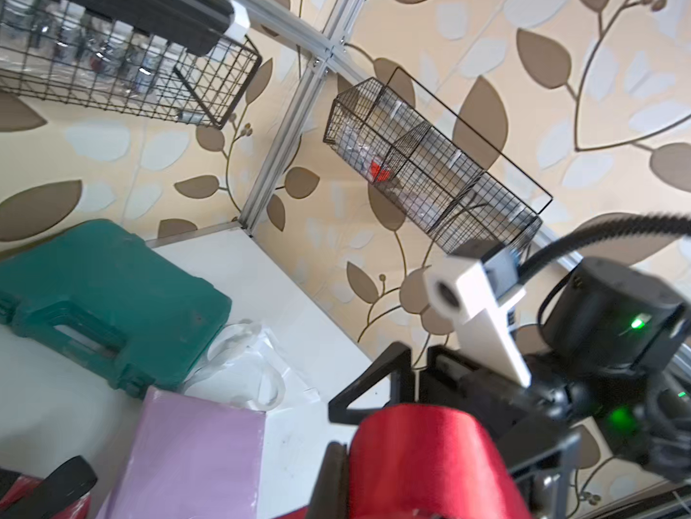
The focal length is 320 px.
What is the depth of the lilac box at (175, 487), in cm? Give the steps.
Physical size ≈ 13.2 cm
Endpoints: (121, 474), (256, 506)
Size in pixels = √((256 - 121)² + (506 - 474)²) = 139 px
Distance from the camera = focal length × physical size / size in pixels = 320 × 13.2 / 139 = 30.4 cm
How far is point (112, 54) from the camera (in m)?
0.24
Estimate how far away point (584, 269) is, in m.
0.23
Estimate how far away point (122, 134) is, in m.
0.45
